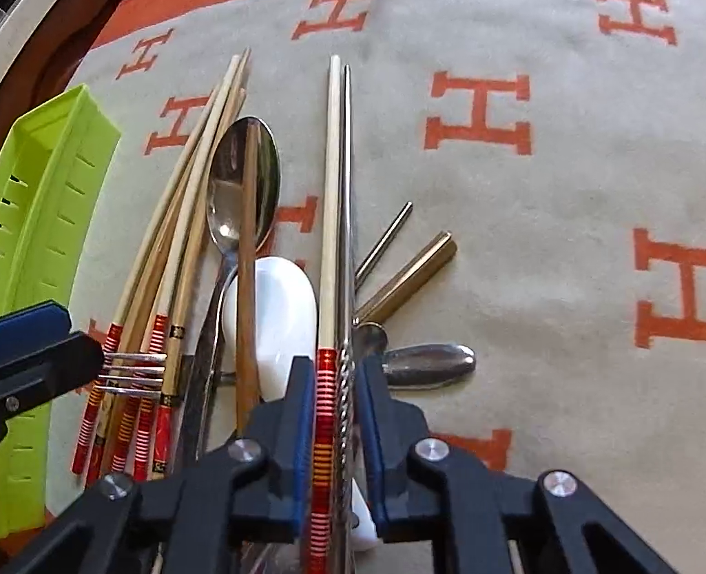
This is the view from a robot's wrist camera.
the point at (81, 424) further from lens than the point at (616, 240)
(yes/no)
yes
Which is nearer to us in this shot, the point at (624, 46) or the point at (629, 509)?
Between the point at (629, 509) and the point at (624, 46), the nearer to the camera turns out to be the point at (629, 509).
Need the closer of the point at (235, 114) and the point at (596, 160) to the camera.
Checking the point at (235, 114) against the point at (596, 160), the one with less depth is the point at (596, 160).
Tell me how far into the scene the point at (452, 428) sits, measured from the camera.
The point at (452, 428) appears at a camera distance of 13.7 centimetres.
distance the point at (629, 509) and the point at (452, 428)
The actual distance between the point at (629, 509) and the point at (452, 428) is close to 7.4 centimetres.
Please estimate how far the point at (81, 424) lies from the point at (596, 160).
As the crow flies, the point at (81, 424) to the point at (596, 160) is 28.4 centimetres.
